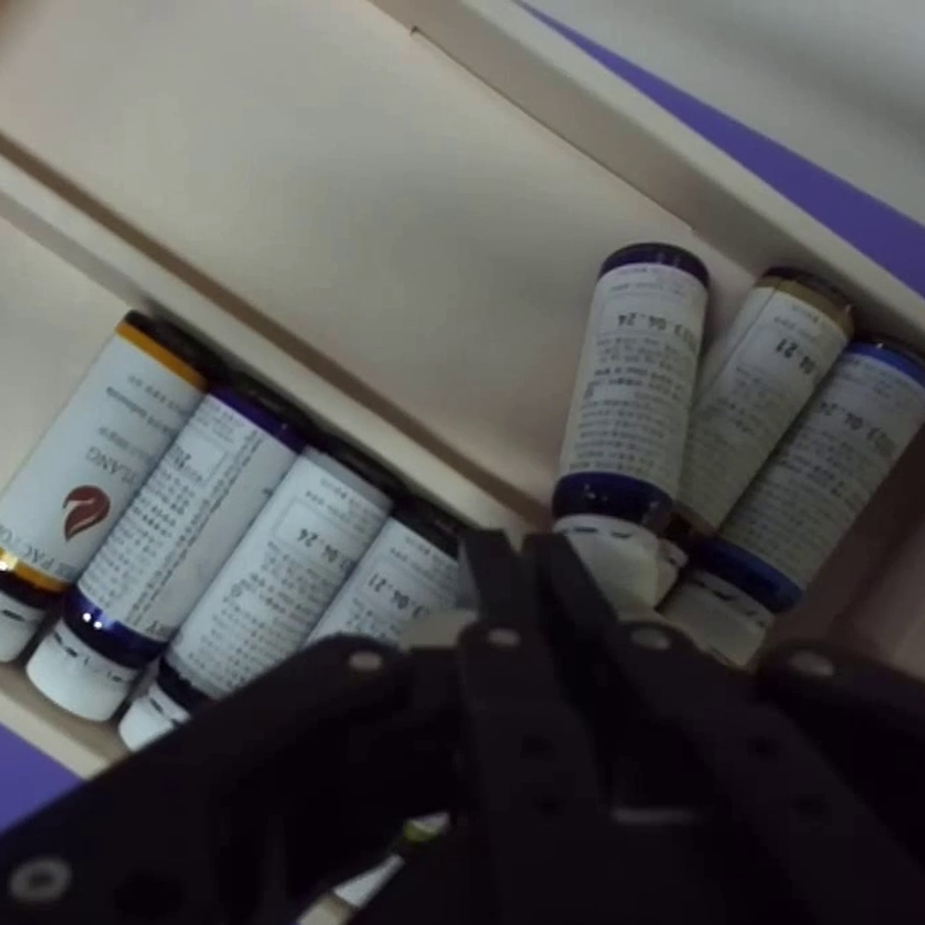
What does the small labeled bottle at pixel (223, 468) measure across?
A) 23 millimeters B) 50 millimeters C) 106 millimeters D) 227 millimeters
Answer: A) 23 millimeters
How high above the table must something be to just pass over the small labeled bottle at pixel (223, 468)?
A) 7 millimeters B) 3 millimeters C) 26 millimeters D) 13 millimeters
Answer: C) 26 millimeters
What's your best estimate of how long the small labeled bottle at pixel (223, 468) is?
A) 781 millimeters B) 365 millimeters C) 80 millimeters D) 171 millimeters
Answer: C) 80 millimeters
